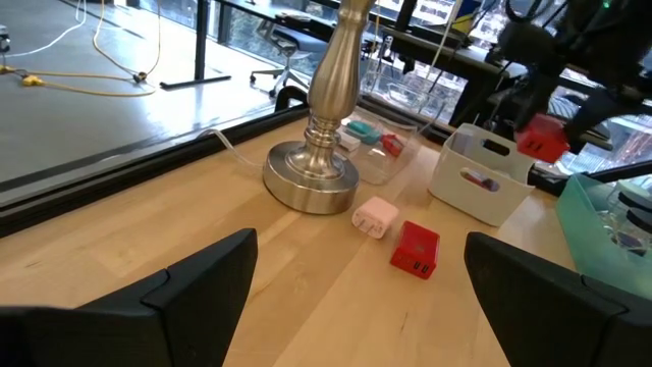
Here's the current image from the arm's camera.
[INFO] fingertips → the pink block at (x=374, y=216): 0.288 meters
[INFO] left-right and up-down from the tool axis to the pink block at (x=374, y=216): 0.043 meters right, 0.112 meters down
